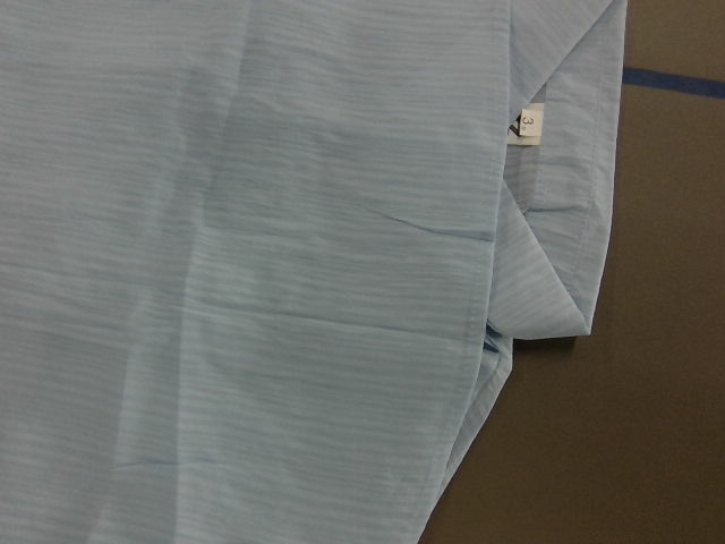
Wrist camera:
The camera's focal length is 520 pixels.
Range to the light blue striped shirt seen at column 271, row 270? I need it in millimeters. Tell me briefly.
Around 280 mm.
